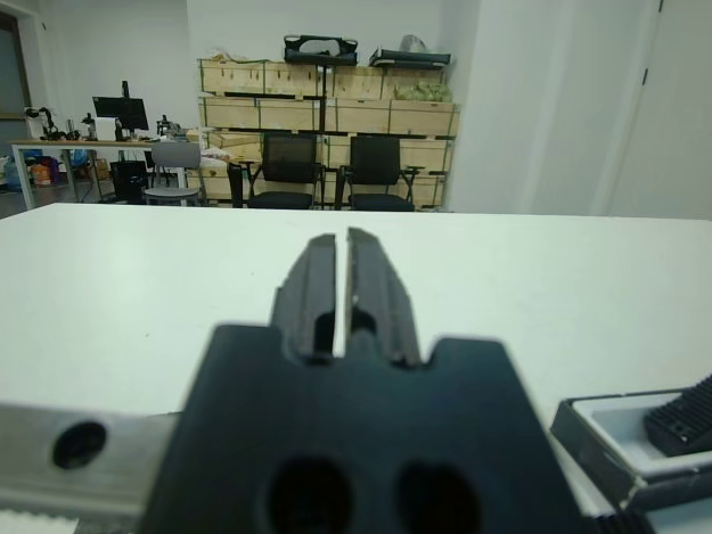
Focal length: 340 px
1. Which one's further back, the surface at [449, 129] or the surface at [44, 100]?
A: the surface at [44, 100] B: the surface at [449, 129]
A
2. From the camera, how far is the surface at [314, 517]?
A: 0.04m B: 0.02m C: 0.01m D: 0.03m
A
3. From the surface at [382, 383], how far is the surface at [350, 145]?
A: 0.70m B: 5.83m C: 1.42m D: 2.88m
D
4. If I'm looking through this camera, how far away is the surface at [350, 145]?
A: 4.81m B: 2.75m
B
